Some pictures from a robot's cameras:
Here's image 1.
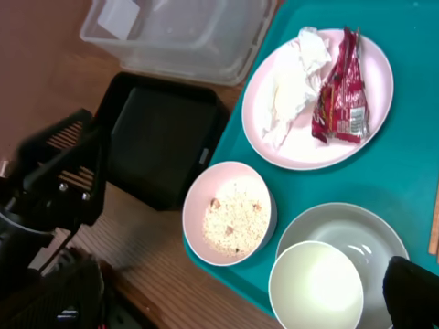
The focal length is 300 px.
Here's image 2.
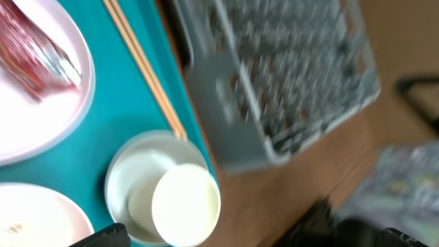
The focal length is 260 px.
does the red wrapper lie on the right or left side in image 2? left
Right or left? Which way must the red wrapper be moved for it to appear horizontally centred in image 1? left
